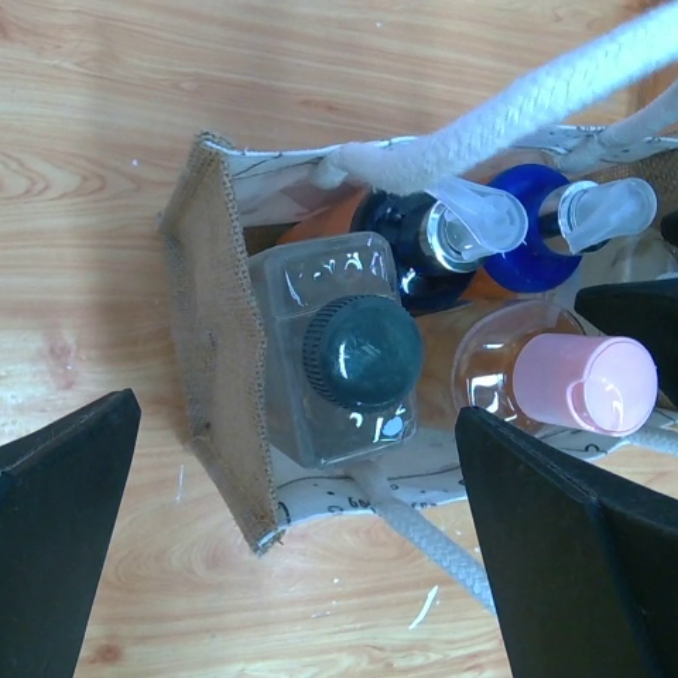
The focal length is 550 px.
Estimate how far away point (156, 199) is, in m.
0.313
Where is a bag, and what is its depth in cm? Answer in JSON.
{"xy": [230, 177], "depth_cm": 17.0}
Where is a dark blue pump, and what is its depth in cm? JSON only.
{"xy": [526, 269], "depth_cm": 23.0}
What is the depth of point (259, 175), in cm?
19.1
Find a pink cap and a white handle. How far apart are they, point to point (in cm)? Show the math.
Pink cap: pixel (574, 380), depth ~ 16.2 cm
White handle: pixel (674, 31), depth ~ 10.2 cm
Difference in the image plane ~ 7.0 cm
Depth difference = 16.2 - 10.2 = 6.0 cm
Total distance = sqrt(difference in the image plane**2 + depth difference**2) = sqrt(7.0**2 + 6.0**2) = 9.2 cm
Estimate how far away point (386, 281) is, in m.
0.178
